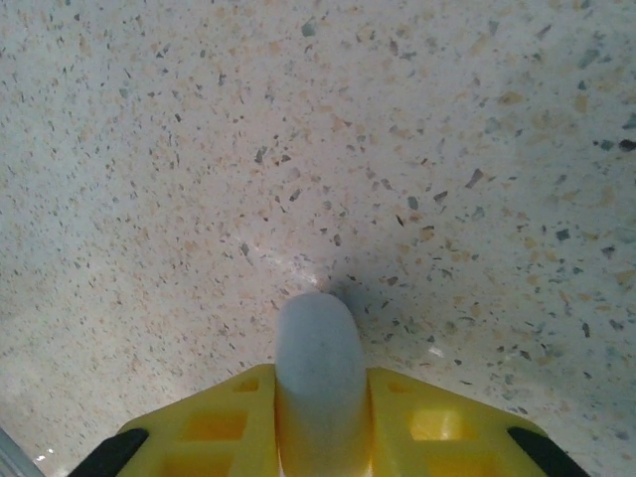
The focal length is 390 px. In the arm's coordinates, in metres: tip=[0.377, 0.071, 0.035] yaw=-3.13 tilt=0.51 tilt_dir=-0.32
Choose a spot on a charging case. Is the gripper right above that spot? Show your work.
Charging case: pixel (318, 368)
Spot straight below the gripper: (366, 336)
Gap right in the image ≈ 0.003 m
Gap up in the image ≈ 0.012 m (measured parallel to the ground, though from here the point appears below the landing spot)
Image right, in the arm's axes = (cos(yaw), sin(yaw)) = (cos(-3.13), sin(-3.13)) = (-1.000, -0.012)
Image up, in the arm's axes = (-sin(yaw), cos(yaw)) = (0.012, -1.000)
Move = gap right · image right + gap up · image up = 0.003 · (-1.000, -0.012) + 0.012 · (0.012, -1.000) = (-0.003, -0.012) m
Goal = tip + move = (0.377, 0.071) + (-0.003, -0.012) = (0.374, 0.059) m
Distance to move = √((-0.003)² + (-0.012)²) = 0.012 m
Lined up (within 0.02 m)? 0.012 < 0.02, so yes
